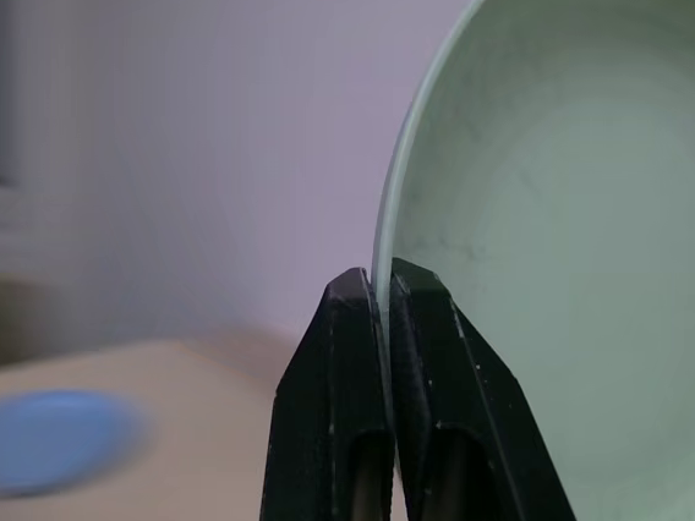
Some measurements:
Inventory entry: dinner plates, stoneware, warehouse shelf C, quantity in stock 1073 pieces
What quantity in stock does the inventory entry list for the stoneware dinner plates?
The entry lists 1073 pieces in stock.
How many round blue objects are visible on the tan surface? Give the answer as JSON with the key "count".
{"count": 1}
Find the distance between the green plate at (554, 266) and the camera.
122 mm.
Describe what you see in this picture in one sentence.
A black gripper is holding the rim of a pale green dish, with a blurry tan surface, a round blue object and a pale purplish wall behind it.
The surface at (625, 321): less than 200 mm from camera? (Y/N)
Y.
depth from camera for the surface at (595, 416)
133 mm.
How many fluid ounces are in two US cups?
16 fluid ounces
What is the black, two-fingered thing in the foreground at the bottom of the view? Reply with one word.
Gripper
